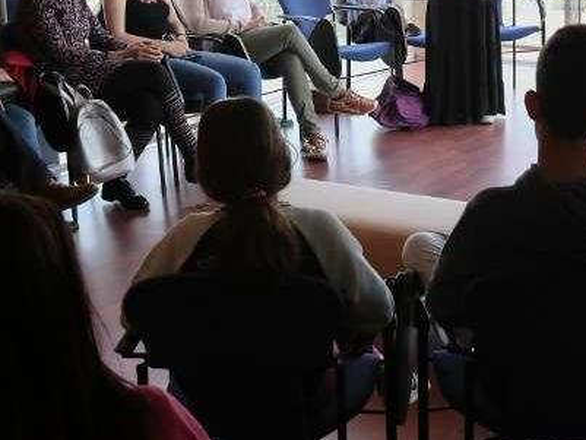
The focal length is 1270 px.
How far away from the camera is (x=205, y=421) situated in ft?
8.72

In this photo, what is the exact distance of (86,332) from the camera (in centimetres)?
159

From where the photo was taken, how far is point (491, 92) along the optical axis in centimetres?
711

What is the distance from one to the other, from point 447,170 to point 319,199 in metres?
2.07

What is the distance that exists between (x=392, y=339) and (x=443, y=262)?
0.24m

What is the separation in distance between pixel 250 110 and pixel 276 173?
0.46ft

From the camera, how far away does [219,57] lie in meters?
6.29

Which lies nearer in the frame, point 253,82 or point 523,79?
point 253,82

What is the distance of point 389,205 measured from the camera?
4.02m

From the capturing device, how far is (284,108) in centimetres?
743

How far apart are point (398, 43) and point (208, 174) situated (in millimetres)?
4631

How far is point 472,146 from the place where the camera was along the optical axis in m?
6.57

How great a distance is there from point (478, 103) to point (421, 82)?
1.35 m

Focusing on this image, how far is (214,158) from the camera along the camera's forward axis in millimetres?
2579

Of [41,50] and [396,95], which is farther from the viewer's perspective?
[396,95]

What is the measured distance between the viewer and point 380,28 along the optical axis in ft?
23.5

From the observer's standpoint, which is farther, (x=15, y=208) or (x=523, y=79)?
(x=523, y=79)

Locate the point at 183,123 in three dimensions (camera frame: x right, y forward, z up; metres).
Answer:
(-0.50, 5.89, 0.44)

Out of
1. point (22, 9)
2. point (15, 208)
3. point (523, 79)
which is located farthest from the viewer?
point (523, 79)

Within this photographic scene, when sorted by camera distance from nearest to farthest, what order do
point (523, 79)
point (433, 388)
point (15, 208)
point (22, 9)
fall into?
point (15, 208), point (433, 388), point (22, 9), point (523, 79)

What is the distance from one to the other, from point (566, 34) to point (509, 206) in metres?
0.47

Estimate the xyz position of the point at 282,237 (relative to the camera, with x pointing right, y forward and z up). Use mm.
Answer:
(-19, 2504, -34)

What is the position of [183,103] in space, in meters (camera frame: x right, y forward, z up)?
(-0.50, 5.94, 0.54)
